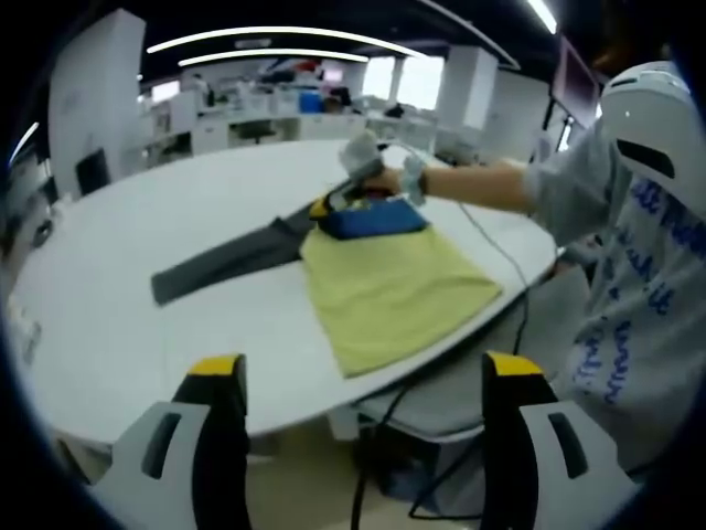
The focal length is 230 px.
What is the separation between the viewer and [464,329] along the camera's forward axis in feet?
1.173

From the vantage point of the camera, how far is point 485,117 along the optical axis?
3.510 meters

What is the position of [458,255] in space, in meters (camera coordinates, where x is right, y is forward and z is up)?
(0.221, 0.509, 0.009)

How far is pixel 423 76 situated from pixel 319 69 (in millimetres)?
2459

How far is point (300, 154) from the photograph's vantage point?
0.923 m

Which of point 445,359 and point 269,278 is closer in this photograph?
point 445,359

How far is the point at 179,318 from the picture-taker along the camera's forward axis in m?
0.282

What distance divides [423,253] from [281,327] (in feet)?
1.067

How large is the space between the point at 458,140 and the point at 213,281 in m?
3.776

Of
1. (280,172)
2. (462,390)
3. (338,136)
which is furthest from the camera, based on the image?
(338,136)

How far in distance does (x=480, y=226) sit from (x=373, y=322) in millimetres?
493

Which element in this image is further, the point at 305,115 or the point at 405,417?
the point at 305,115

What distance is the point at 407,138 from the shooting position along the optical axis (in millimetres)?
2461

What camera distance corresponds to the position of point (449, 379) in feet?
0.972

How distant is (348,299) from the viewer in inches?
14.55

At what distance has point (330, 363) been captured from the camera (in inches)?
11.31

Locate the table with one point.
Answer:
(110, 319)

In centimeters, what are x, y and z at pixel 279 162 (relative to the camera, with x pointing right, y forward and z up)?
(-32.0, 81.4, 37.3)
